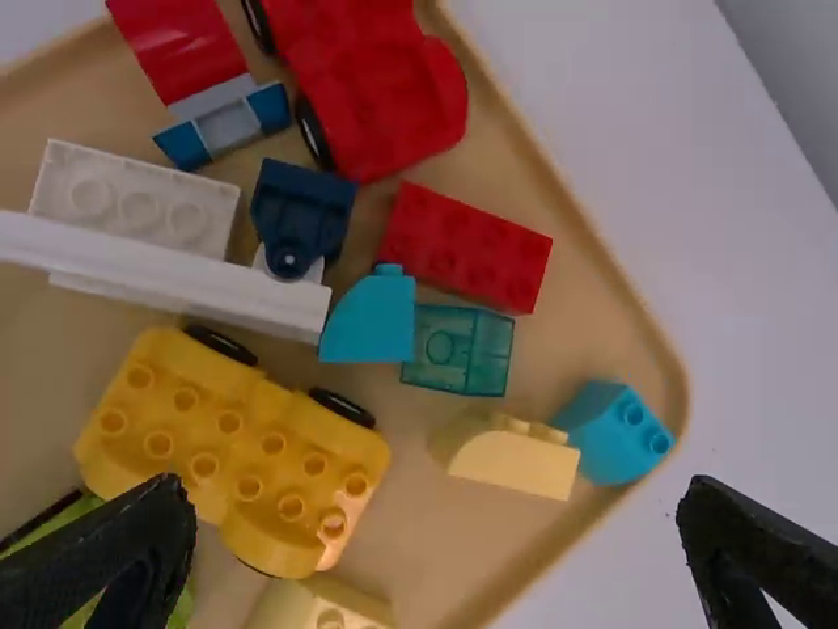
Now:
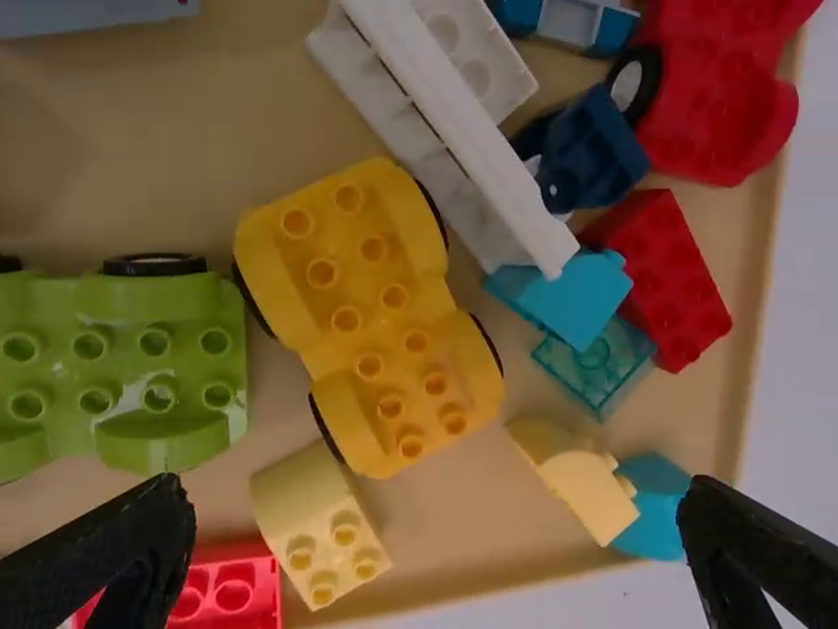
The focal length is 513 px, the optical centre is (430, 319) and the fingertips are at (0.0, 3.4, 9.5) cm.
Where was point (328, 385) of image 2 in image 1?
[227, 524]
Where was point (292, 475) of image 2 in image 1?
[268, 610]
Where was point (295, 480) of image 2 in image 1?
[271, 614]
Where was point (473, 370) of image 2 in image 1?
[336, 435]
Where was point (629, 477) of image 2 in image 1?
[557, 425]
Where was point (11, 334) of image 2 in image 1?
out of view
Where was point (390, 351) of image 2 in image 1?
[258, 465]
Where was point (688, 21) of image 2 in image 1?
[319, 52]
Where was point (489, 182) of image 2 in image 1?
[216, 298]
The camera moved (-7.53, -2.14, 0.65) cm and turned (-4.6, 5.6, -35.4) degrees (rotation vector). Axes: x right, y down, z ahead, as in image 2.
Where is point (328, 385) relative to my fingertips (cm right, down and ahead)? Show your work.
Match in image 1: (227, 524)
Lens distortion: small
With the camera's turn undone = (227, 524) rotated by (4.6, -5.6, 35.4) degrees = (100, 315)
Shift in x = 100 - 328 = -228 px
Pixels from centre = 100 - 430 = -330 px
Depth = (focal length * move right - pixels from centre * move ahead) / shift = (513 * (-7.53) - (-330) * 0.65) / (-228) = (-3862.89 - (-214.5)) / (-228) = -3648.39 / (-228) = 16.0 cm
Right of the camera = (x - centre x) * depth / focal length = (328 - 430) * 16.0 / 513 = -3.2 cm
Down from the camera = (y - centre y) * depth / focal length = (385 - 319) * 16.0 / 513 = 2.1 cm
From the fingertips = (right, down, depth) - fingertips = (-3.2, 2.1, 16.0) - (0.0, 3.4, 9.5) = (-3.2, -1.3, 6.5) cm
If I closed now, would that point be between the fingertips? no
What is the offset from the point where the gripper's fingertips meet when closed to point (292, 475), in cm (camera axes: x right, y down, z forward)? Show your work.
Match in image 1: (268, 610)
Lens distortion: small
With the camera's turn undone = (268, 610) rotated by (4.6, -5.6, 35.4) degrees = (89, 411)
Shift in x = 89 - 292 = -203 px
Pixels from centre = 89 - 430 = -341 px
Depth = (focal length * move right - pixels from centre * move ahead) / shift = (513 * (-7.53) - (-341) * 0.65) / (-203) = (-3862.89 - (-221.65)) / (-203) = -3641.24 / (-203) = 17.9 cm
Right of the camera = (x - centre x) * depth / focal length = (292 - 430) * 17.9 / 513 = -4.8 cm
Down from the camera = (y - centre y) * depth / focal length = (475 - 319) * 17.9 / 513 = 5.4 cm
From the fingertips = (right, down, depth) - fingertips = (-4.8, 5.4, 17.9) - (0.0, 3.4, 9.5) = (-4.8, 2.0, 8.4) cm
If I closed now, would that point be between the fingertips? no
